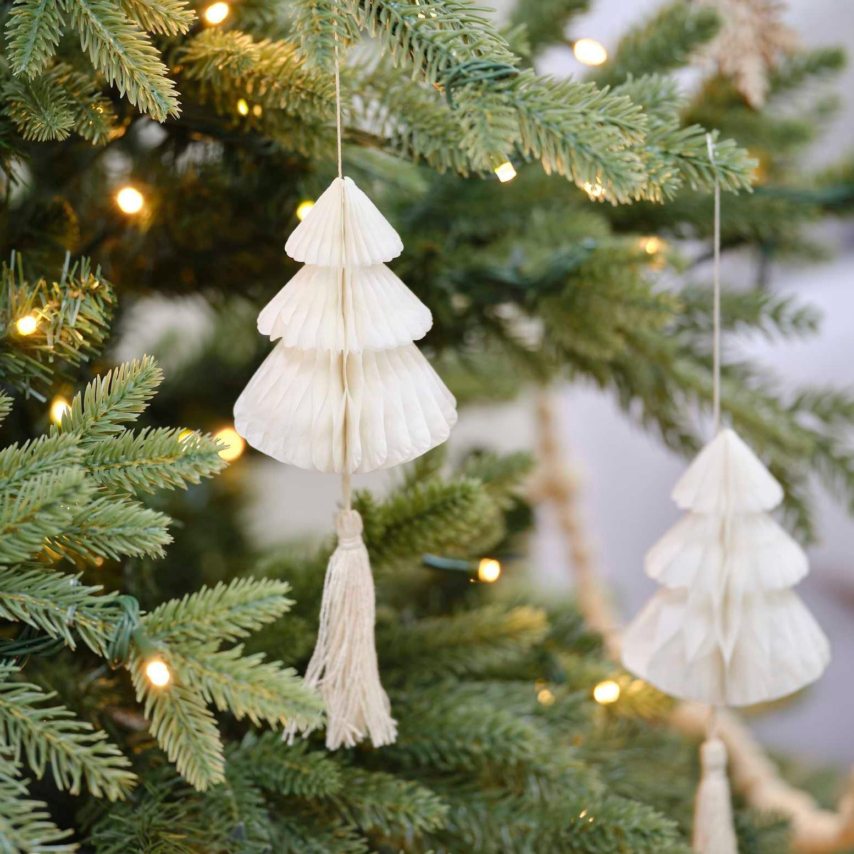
How long does the cream tassel at pixel (349,647) measure from end to end? Tell me briefly.

It measures roughly 82 millimetres.

For real, which is bigger: the pleated paper layer at pixel (345,408) or the cream paper tree ornament at pixel (345,419)? Tell me briefly.

The cream paper tree ornament is larger.

how wide the cream paper tree ornament at pixel (345,419) is? Tell me briefly.

Roughly 72 millimetres.

